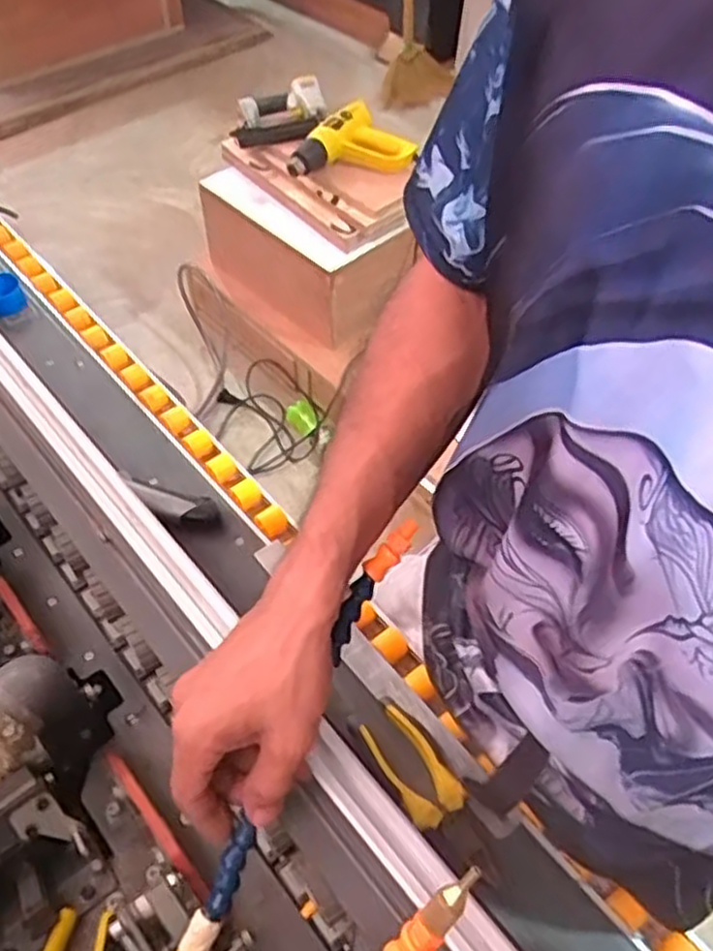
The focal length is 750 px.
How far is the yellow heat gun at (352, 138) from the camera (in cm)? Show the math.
Opposite edges: (290, 156), (417, 151)
Actual size ≈ 28.2 cm
Apparent size = √((417 − 290)² + (156 − 151)²) = 127 px
Distance from the camera = focal length × actual size / apparent size = 750 × 28.2 / 127 = 166.5 cm
